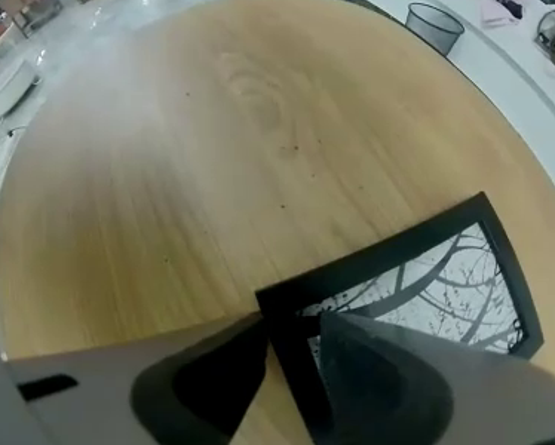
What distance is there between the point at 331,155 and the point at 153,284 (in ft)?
0.444

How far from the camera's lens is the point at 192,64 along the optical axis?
17.7 cm

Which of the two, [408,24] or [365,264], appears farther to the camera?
[408,24]

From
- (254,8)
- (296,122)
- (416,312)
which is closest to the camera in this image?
(416,312)

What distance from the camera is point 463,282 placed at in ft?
0.340

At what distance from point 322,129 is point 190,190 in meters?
0.097

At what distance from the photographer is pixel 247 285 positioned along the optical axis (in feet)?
0.393

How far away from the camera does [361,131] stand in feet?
0.469

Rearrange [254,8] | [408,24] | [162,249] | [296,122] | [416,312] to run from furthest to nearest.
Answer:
[408,24] > [254,8] > [296,122] > [162,249] > [416,312]

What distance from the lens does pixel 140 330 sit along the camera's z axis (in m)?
0.115

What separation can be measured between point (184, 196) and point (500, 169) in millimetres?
237

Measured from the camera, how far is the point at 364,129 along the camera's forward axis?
14.3cm

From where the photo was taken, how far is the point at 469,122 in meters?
0.141

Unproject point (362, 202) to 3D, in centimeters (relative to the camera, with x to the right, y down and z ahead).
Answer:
(5.1, -1.2, 12.8)

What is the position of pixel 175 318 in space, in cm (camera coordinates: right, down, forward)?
(-5.7, 5.4, 11.6)

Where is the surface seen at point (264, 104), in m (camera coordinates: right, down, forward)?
(-0.010, -0.088, 0.155)

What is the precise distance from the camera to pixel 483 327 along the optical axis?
3.75 inches

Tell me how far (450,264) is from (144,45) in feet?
1.166

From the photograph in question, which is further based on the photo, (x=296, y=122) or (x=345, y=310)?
(x=296, y=122)

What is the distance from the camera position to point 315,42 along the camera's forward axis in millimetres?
177

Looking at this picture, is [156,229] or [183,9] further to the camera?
[183,9]

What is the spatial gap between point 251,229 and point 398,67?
0.640 feet

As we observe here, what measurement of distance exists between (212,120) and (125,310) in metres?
0.140
